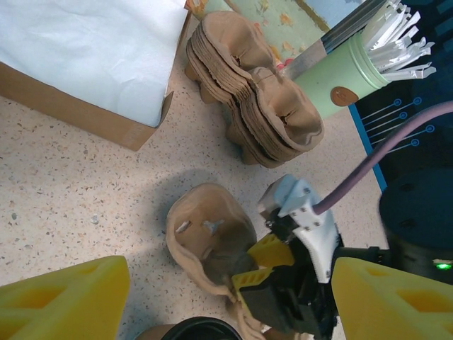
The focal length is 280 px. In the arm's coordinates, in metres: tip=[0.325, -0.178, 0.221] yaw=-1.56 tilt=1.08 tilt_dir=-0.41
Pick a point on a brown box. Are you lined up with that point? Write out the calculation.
Brown box: at (78, 106)
Going straight down, the gripper lands at: (88, 290)
Gap right in the picture ≈ -0.051 m
Gap up in the picture ≈ 0.151 m
Picture right, in the arm's axes = (cos(yaw), sin(yaw)) = (cos(-1.56), sin(-1.56)) = (0.011, -1.000)
Picture up, in the arm's axes = (-sin(yaw), cos(yaw)) = (1.000, 0.011)
Move = gap right · picture right + gap up · picture up = -0.051 · (0.011, -1.000) + 0.151 · (1.000, 0.011) = (0.150, 0.053) m
Target = tip + move = (0.325, -0.178) + (0.150, 0.053) = (0.475, -0.125) m
Distance to move = √(0.150² + 0.053²) = 0.159 m
Lined up (within 0.02 m)? 0.159 ≥ 0.02, so no
